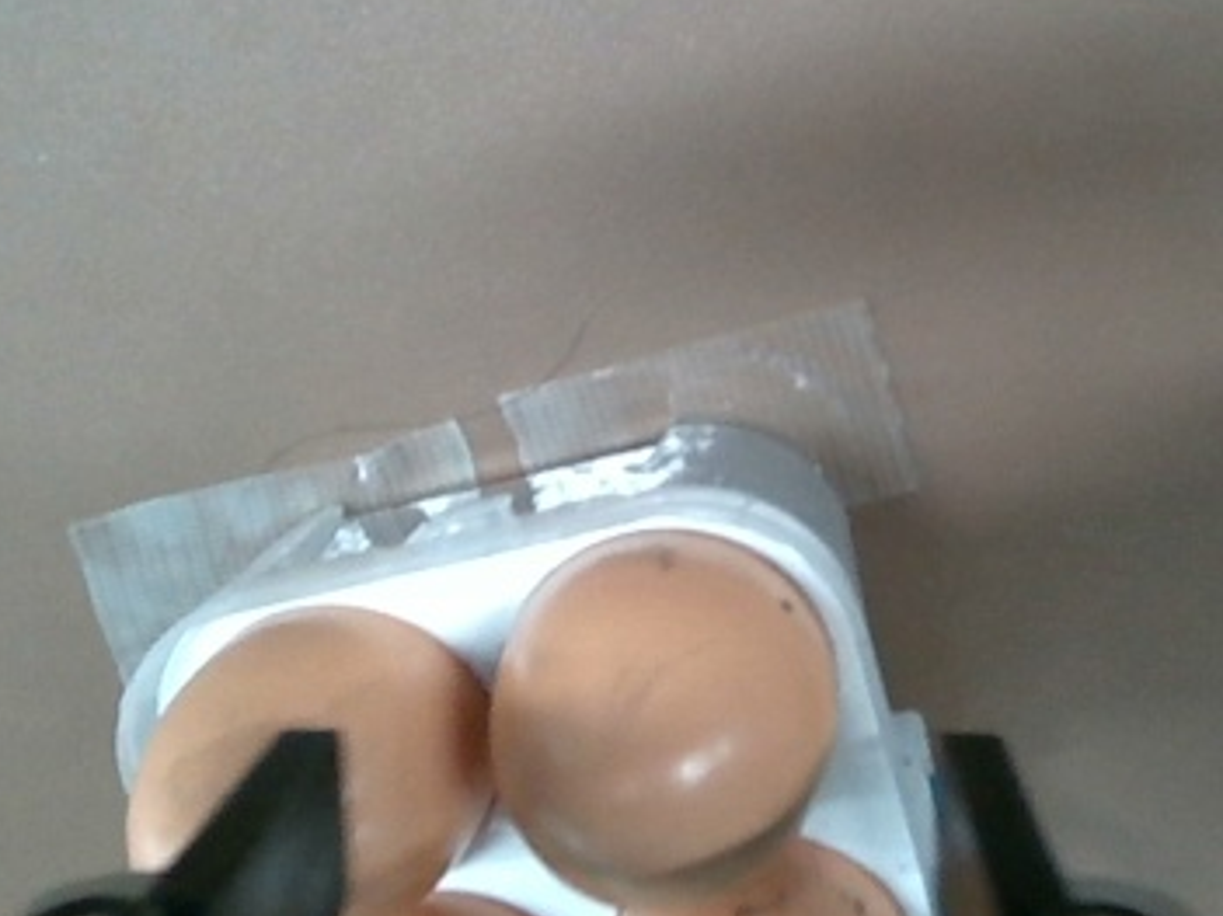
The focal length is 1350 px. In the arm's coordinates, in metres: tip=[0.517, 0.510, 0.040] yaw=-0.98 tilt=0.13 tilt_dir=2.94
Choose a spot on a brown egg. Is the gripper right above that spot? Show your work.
Brown egg: pixel (667, 712)
Going straight down, the gripper lands at: (644, 788)
Error right in the picture ~ 0.004 m
Error up in the picture ~ 0.014 m
Picture right, in the arm's axes = (cos(yaw), sin(yaw)) = (cos(-0.98), sin(-0.98)) = (0.557, -0.830)
Picture up, in the arm's axes = (-sin(yaw), cos(yaw)) = (0.830, 0.557)
Move = error right * picture right + error up * picture up = 0.004 * (0.557, -0.830) + 0.014 * (0.830, 0.557) = (0.014, 0.004) m
Target = tip + move = (0.517, 0.510) + (0.014, 0.004) = (0.531, 0.514) m
Distance to move = sqrt(0.014**2 + 0.004**2) = 0.015 m
Lined up (within 0.02 m)? 0.015 < 0.02, so yes
